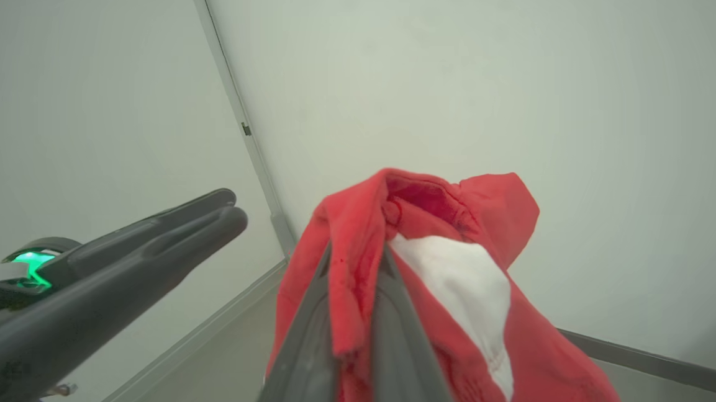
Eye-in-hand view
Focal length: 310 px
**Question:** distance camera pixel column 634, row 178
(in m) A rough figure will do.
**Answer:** 0.40 meters

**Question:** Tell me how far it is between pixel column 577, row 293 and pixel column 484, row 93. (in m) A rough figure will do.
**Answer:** 0.39 meters

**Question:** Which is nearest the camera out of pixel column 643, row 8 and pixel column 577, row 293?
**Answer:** pixel column 643, row 8

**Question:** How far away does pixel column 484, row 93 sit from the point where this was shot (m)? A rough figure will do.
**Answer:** 0.48 meters

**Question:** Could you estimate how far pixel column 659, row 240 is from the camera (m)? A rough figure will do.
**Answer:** 0.41 meters

